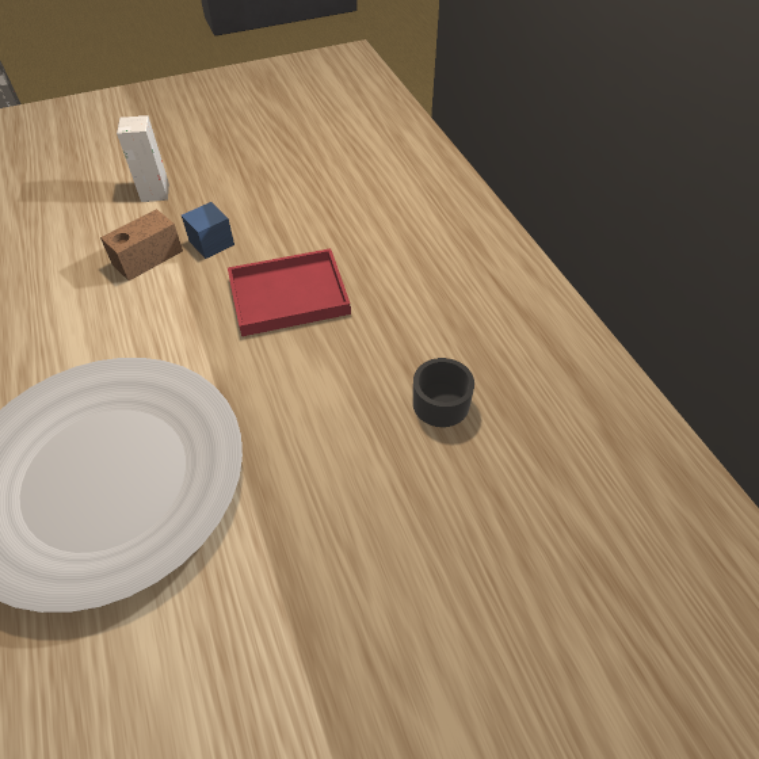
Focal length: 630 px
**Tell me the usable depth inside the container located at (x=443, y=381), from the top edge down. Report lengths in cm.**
3

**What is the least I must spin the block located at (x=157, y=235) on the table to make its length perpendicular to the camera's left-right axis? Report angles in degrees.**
46

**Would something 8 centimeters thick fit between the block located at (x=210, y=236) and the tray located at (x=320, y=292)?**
No.

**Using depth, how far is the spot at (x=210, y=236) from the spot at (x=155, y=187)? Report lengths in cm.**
12

